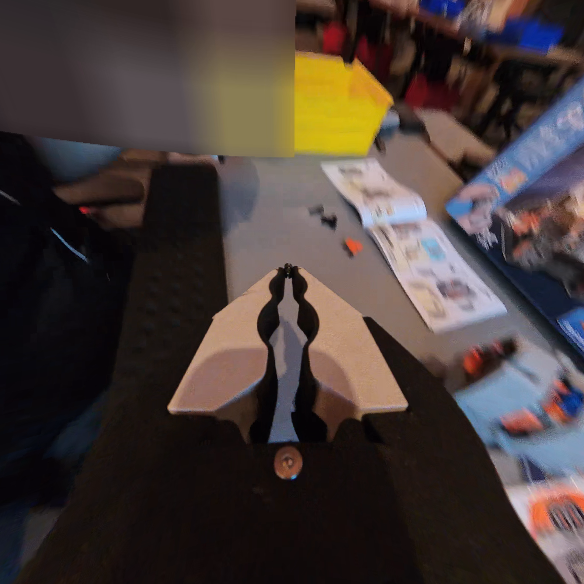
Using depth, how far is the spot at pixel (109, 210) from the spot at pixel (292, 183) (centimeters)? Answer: 37.4 centimeters
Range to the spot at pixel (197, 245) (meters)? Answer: 0.302 meters
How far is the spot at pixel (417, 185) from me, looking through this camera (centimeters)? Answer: 48.4 centimeters
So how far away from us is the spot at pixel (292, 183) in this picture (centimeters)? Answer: 43.8 centimeters
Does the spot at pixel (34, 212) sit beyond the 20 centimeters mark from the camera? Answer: Yes
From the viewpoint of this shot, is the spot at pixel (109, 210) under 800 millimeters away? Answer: Yes
